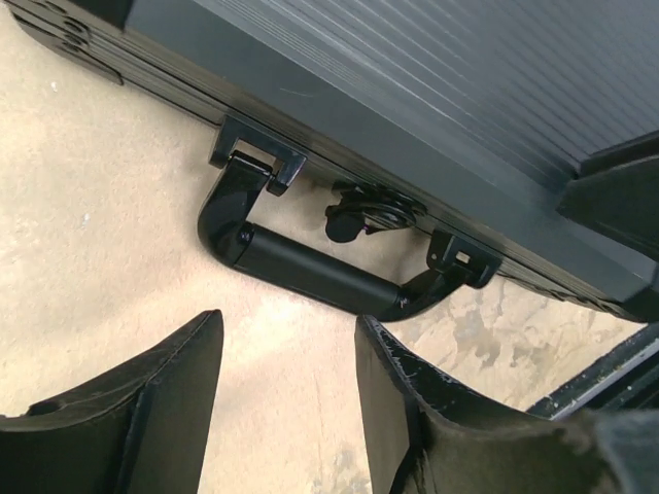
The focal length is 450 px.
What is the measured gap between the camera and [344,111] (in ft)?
0.457

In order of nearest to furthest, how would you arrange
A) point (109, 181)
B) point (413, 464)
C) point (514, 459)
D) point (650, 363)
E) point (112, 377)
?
point (514, 459) < point (413, 464) < point (112, 377) < point (109, 181) < point (650, 363)

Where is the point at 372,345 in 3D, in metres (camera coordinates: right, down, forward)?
(0.011, 0.025, 0.113)

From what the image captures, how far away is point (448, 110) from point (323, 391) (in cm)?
17.4

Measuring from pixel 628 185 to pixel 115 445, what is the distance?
0.523 feet

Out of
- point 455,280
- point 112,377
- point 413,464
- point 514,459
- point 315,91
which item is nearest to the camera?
point 514,459

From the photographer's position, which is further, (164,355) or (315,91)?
(315,91)

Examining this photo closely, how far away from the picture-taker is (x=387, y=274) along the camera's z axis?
26.5 cm

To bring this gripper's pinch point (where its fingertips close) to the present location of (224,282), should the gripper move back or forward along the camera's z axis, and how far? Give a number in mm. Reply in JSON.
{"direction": "forward", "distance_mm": 79}

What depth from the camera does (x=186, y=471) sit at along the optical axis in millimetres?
101

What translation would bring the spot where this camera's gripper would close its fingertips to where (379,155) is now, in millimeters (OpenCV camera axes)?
(30, -56, 3)

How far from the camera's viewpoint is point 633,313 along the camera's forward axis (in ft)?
0.736

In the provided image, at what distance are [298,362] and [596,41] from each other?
0.671 ft

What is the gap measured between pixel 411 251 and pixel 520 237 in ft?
0.299

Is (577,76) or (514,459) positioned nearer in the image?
(514,459)

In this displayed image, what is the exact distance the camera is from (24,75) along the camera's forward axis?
18.0 centimetres

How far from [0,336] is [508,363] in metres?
0.304

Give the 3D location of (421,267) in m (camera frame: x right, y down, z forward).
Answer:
(0.056, 0.012, 0.275)

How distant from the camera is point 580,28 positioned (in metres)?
0.175

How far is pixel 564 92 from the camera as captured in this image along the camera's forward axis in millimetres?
175

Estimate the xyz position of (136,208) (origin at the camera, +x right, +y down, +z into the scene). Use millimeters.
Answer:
(-91, -18, 205)

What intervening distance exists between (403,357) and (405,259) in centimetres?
16.8

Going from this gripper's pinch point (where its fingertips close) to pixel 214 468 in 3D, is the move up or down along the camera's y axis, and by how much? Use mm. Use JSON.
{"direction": "down", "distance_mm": 95}

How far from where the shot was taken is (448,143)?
0.506ft

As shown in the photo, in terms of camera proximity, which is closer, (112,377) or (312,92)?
(112,377)

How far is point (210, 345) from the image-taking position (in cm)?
12.4

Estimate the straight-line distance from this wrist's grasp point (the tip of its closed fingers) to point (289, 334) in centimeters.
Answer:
10.1
